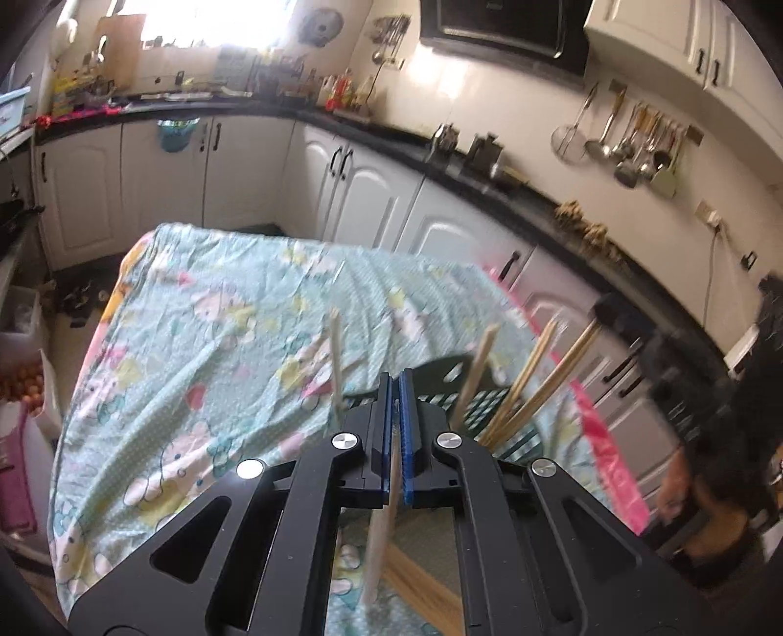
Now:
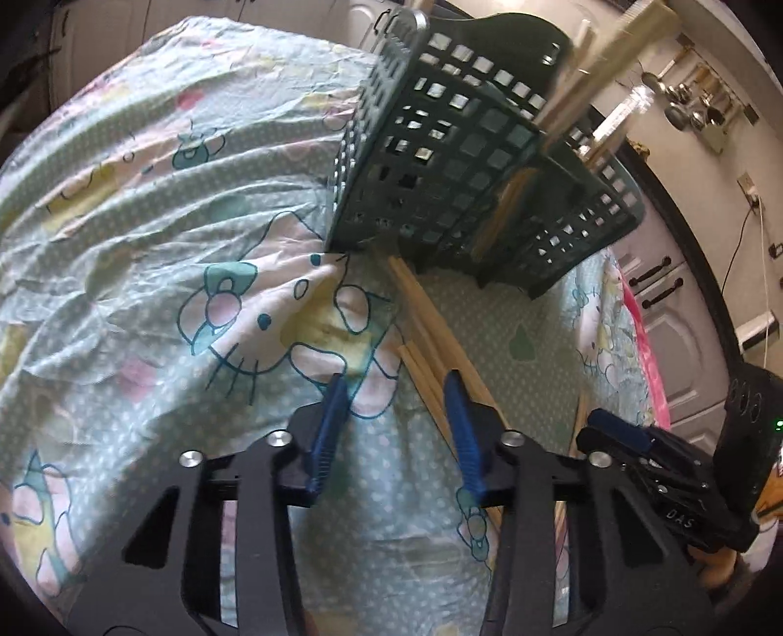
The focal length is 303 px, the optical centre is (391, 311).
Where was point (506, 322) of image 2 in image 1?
[449, 528]
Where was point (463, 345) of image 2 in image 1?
[417, 555]
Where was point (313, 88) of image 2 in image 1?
[285, 350]
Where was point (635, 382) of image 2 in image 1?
hidden
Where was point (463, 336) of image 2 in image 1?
[417, 550]
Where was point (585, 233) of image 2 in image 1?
hidden
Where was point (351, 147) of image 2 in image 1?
hidden
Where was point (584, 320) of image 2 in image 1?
hidden
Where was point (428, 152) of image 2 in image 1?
hidden
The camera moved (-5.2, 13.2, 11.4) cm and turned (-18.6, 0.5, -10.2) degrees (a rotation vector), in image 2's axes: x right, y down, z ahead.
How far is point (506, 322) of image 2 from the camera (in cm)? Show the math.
Same point in image 1: (449, 528)
Lens distortion: too large to triangulate
Estimated depth: about 19.2 cm
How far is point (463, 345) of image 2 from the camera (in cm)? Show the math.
Same point in image 1: (417, 555)
Lens distortion: too large to triangulate
Estimated depth: about 16.4 cm
